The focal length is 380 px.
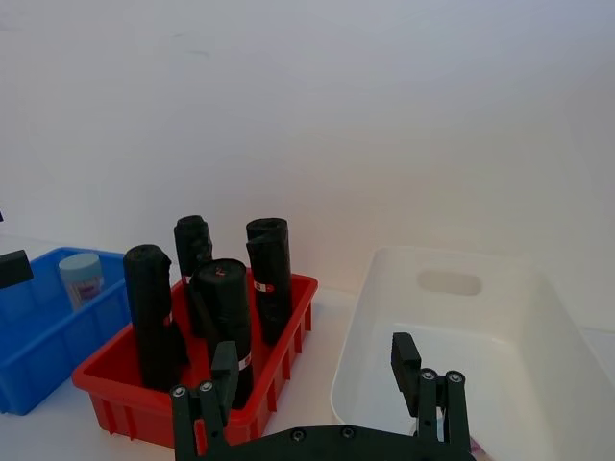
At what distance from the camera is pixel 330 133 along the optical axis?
520 millimetres

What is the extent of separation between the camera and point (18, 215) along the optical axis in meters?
0.765

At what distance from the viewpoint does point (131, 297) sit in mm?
359

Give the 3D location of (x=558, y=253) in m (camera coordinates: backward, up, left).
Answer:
(-0.487, -0.029, -0.328)

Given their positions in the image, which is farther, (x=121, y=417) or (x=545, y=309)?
(x=545, y=309)

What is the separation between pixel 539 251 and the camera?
0.494 meters

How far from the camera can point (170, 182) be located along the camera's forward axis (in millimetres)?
626

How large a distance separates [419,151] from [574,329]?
26.5 centimetres

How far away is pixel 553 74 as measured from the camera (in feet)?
1.375

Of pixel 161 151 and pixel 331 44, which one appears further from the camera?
pixel 161 151

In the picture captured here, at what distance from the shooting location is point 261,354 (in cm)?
46.6

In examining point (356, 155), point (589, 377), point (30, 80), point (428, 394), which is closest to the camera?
point (428, 394)

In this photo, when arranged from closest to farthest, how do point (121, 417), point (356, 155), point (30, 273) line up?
point (30, 273), point (121, 417), point (356, 155)

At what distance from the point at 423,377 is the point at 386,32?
0.435 metres

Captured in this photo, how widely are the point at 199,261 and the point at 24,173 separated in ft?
1.682

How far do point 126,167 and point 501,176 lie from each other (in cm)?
57.8

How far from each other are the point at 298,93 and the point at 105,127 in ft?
1.119

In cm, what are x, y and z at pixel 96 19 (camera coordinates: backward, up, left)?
(-55.9, 31.6, 31.3)

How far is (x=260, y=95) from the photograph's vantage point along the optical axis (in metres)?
0.529

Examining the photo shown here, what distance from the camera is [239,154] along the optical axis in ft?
1.873

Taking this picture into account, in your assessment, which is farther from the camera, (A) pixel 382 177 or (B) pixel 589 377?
(A) pixel 382 177

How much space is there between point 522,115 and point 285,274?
33.6 cm

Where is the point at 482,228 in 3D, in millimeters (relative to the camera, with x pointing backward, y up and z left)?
(-505, 4, -237)
